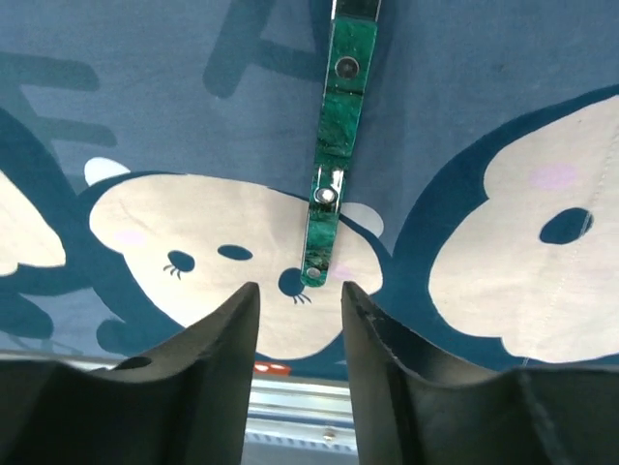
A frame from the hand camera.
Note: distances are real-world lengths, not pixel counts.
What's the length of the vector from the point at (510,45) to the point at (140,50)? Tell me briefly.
They're about 10.7 cm apart.
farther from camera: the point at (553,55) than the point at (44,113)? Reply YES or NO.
NO.
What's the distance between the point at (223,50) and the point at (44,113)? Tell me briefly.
Looks like 7.7 cm.
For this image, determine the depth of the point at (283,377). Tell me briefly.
26.7 cm, roughly.
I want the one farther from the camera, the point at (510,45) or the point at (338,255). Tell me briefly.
It's the point at (338,255).
